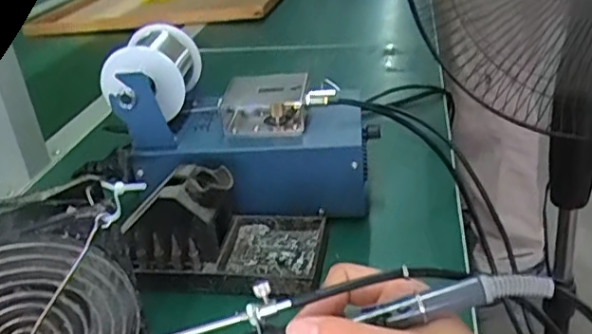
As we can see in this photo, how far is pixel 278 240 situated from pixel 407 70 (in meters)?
0.439

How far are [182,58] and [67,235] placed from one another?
264 mm

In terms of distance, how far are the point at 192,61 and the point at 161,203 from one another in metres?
0.173

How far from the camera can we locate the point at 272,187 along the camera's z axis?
470 mm

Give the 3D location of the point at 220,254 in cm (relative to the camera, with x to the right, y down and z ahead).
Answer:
(-5.3, 6.2, 42.8)

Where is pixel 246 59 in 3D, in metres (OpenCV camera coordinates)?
(-0.077, -0.167, 0.938)

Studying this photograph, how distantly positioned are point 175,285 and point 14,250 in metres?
0.151

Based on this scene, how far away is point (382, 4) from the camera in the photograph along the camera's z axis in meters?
1.284

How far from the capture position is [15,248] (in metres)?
0.281

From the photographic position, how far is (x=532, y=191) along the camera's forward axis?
53.84 inches

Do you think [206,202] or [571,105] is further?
[571,105]

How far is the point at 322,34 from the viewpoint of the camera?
136.6 cm

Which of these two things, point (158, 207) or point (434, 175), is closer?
point (158, 207)

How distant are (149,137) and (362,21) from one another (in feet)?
3.177

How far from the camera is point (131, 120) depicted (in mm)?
456

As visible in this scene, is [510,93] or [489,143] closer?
[510,93]

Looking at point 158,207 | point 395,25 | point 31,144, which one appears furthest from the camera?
point 395,25

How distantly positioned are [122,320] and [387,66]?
1.961 ft

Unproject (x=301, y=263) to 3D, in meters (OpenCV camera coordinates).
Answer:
(0.004, 0.069, 0.432)

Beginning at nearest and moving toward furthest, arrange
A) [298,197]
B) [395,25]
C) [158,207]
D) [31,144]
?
[158,207] → [298,197] → [31,144] → [395,25]

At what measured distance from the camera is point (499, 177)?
1.366 meters

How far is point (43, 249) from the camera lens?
0.943ft

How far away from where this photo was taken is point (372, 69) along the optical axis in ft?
2.759
